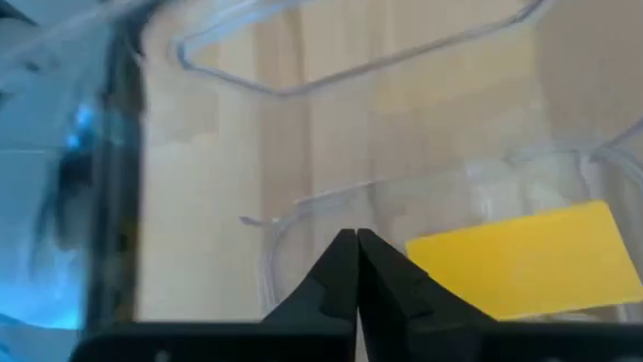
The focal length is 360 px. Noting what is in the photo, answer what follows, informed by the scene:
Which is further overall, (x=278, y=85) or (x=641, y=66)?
(x=278, y=85)

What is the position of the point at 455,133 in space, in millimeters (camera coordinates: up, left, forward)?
(19, -52, 138)

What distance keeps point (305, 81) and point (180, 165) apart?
0.239 ft

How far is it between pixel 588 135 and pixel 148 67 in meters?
0.211

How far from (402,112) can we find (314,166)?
0.042m

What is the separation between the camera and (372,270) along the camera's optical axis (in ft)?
0.254

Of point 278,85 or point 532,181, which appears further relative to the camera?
point 278,85

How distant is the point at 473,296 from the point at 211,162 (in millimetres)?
123

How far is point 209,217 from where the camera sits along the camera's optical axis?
0.165 m

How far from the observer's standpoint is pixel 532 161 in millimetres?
129

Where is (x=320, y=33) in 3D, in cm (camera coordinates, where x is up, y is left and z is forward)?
(6.9, 0.0, 16.6)

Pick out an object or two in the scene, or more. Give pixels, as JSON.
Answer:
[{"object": "flat yellow block", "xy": [527, 262]}]

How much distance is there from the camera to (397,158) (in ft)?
0.471

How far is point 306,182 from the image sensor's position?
153 millimetres

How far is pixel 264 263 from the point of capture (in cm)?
15.1

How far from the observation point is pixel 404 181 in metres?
0.142

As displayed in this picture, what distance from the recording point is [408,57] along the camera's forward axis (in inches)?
5.91

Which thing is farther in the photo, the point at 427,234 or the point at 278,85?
the point at 278,85
